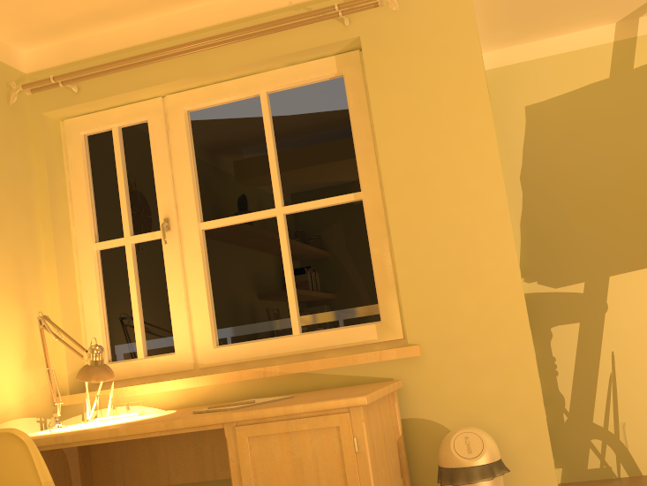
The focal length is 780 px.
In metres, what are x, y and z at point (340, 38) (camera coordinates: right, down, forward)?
(0.07, -0.83, 3.20)

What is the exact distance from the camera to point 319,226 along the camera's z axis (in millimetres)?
3311

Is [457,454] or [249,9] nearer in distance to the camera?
[457,454]

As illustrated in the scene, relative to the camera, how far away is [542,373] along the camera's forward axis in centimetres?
421

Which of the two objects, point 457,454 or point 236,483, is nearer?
point 236,483

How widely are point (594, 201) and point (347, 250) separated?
1685 millimetres

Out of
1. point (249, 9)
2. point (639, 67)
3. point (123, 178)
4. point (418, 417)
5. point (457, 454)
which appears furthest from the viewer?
point (639, 67)

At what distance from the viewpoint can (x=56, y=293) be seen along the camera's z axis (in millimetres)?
3429

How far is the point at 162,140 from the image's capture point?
3507 millimetres

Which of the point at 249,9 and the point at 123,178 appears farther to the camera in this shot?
the point at 123,178

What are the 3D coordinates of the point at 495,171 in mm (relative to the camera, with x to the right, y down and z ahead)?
(658, -271, 2993)

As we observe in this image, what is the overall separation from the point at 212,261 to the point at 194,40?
957 millimetres

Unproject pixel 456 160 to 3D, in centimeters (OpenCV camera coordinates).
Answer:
(52, -32, 304)

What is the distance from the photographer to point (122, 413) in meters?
3.13

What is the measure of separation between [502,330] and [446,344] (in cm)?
22

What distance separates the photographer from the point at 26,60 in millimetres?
3584

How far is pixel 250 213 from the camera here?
3379 millimetres

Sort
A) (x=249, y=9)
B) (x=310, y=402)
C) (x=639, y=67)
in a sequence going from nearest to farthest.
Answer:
(x=310, y=402) < (x=249, y=9) < (x=639, y=67)

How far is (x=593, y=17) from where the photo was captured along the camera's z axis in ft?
13.6

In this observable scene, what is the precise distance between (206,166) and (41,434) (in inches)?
52.0

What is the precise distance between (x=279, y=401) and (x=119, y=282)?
1203 millimetres

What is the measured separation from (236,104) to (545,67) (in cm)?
189

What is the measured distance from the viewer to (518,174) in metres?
4.35
